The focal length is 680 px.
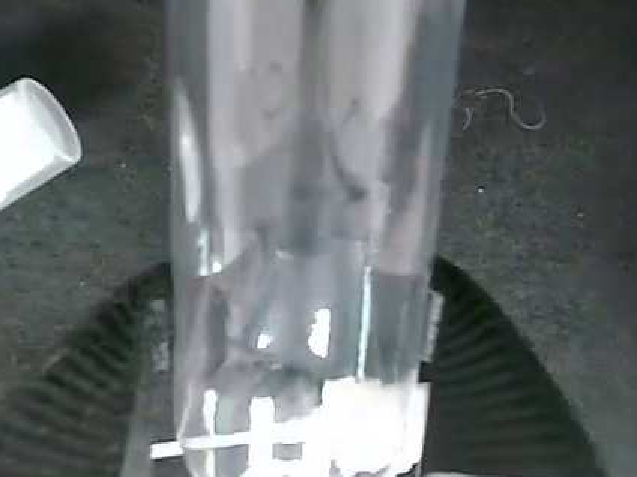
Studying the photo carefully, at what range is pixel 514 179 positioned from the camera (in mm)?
148

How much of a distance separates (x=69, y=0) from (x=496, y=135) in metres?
0.087

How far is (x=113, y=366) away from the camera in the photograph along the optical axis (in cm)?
10.4

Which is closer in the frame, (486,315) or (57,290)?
(486,315)

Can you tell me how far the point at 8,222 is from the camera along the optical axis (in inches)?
5.67

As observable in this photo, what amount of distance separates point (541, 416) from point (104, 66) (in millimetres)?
96

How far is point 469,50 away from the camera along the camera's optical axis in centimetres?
13.1

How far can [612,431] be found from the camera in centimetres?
19.3

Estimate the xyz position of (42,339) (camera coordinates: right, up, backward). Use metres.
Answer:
(-0.066, -0.024, -0.162)

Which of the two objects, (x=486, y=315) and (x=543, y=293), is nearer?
(x=486, y=315)

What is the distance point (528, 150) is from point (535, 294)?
1.52 inches

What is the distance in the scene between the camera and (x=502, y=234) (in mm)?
155

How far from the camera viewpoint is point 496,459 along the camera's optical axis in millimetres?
89

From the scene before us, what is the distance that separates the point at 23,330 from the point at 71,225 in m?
0.034

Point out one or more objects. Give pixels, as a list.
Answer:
- clear bottle (313,114)

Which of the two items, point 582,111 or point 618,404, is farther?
point 618,404

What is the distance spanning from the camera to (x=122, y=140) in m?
0.135

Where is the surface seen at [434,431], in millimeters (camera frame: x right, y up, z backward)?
(16, -26, -95)
